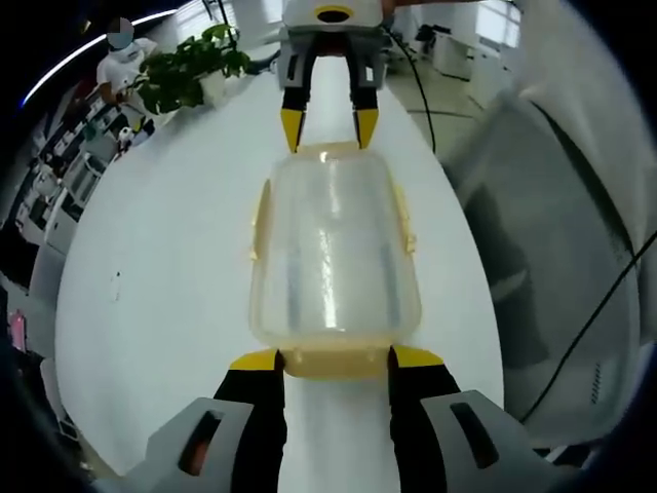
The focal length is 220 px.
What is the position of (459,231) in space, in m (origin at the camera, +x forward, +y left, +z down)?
(0.245, -0.160, -0.020)

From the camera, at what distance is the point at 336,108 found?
39.5 centimetres

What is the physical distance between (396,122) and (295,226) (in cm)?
31.0

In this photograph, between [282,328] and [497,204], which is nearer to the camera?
[282,328]

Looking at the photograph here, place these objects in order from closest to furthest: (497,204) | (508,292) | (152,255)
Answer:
(508,292)
(497,204)
(152,255)

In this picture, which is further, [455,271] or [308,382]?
[455,271]

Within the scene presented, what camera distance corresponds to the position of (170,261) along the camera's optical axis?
0.845 feet

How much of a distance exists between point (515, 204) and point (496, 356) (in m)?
0.19

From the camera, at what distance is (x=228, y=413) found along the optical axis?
4.8 centimetres

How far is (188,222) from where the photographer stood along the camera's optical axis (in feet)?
0.94

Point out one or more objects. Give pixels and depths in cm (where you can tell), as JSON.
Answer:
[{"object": "white table", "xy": [164, 287], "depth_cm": 23.9}, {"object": "clear plastic container", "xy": [334, 247]}, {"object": "pale yellow end latch", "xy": [334, 362], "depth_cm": 10.9}, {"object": "grey mesh chair", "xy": [554, 236]}, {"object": "potted plant", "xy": [190, 67]}]

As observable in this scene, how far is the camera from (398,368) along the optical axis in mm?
81

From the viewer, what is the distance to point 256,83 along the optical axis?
0.54 m

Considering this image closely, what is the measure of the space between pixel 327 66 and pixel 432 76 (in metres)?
3.00

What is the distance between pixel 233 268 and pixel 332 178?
15.7 centimetres

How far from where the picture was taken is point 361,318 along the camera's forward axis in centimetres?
17.1

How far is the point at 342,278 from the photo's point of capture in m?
0.19

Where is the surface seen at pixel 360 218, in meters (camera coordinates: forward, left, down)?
(0.208, -0.026, -0.028)
